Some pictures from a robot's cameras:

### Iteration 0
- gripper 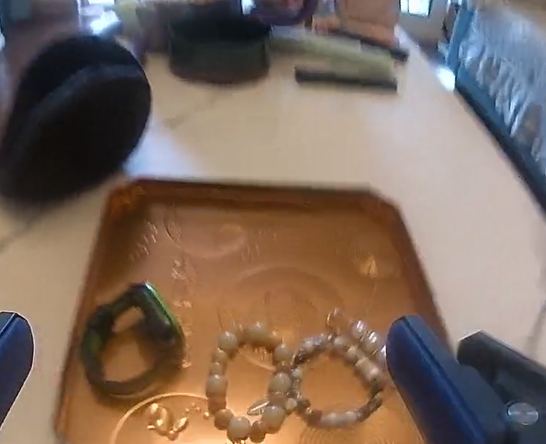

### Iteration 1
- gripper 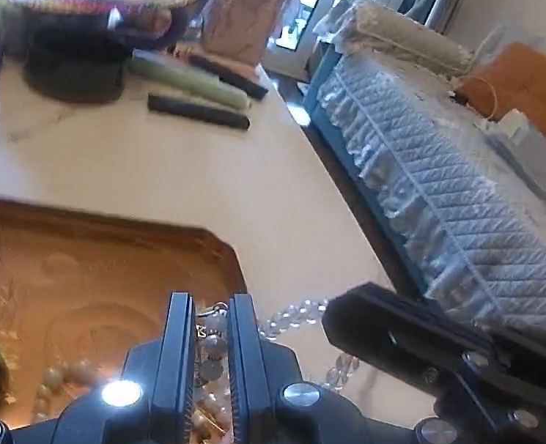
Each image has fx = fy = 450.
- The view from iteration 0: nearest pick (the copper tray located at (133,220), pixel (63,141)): pixel (63,141)
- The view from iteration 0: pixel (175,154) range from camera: 0.442 meters
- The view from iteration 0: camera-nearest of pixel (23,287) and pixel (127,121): pixel (23,287)
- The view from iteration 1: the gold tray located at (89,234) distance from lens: 0.362 meters
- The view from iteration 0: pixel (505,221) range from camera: 0.437 meters
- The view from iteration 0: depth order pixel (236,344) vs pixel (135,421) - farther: pixel (236,344)
